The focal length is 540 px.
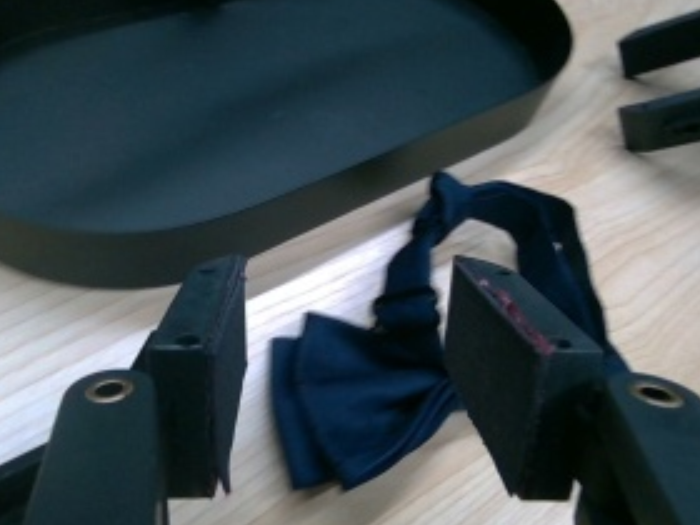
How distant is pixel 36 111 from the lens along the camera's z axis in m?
0.202

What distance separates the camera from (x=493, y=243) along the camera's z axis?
218 mm

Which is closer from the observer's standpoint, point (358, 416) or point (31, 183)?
point (358, 416)

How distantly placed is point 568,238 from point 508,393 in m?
0.127

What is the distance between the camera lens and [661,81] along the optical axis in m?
0.322

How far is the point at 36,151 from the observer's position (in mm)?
191

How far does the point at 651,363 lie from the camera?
0.657 feet

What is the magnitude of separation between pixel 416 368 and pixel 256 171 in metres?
0.099

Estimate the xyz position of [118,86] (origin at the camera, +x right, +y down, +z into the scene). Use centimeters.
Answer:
(-9.7, -7.4, 22.0)

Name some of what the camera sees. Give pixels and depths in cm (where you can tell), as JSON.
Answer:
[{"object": "tray wall", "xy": [141, 238], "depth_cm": 14.9}, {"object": "bow tie", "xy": [366, 393]}]

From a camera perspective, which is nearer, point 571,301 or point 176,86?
point 571,301

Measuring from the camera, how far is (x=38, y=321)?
15.6cm

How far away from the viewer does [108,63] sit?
0.746 ft

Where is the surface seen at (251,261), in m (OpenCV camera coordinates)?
(-0.035, 0.000, 0.187)

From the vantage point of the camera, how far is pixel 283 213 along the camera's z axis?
17.7 cm

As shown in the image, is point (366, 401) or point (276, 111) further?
point (276, 111)

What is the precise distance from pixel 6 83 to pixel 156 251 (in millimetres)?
118

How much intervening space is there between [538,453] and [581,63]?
0.293 meters
